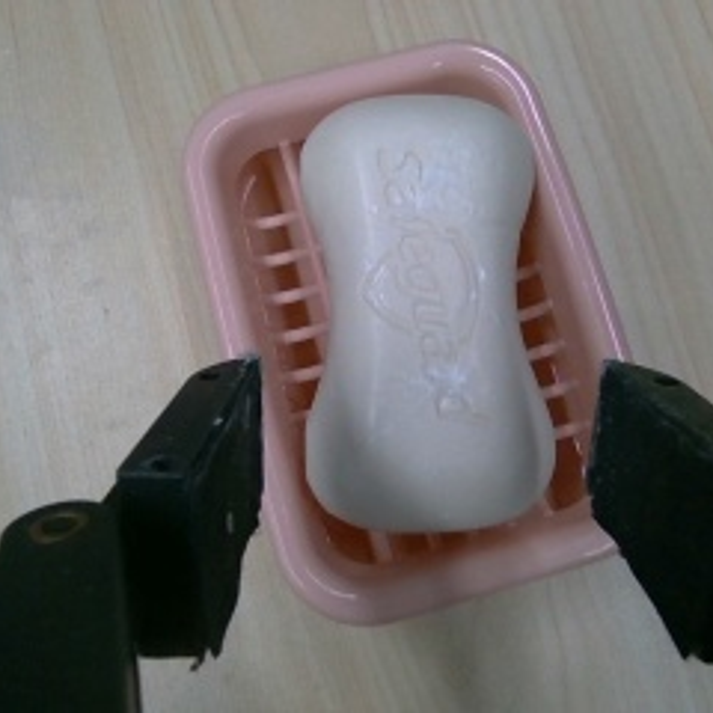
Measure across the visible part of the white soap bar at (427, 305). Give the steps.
Real size: about 8.8 cm
Edges: (423, 95), (432, 532)
Size in pixels = sqrt((432 - 423)^2 + (532 - 95)^2) = 437 px
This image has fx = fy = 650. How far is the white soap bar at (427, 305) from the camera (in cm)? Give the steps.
Distance = focal length * real size / size in pixels = 650 * 8.8 / 437 = 13.1 cm
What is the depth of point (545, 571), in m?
0.134
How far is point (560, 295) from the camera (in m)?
0.150
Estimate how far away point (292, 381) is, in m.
0.152
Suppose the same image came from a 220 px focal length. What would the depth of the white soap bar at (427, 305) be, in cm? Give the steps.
Distance = focal length * real size / size in pixels = 220 * 8.8 / 437 = 4.4 cm
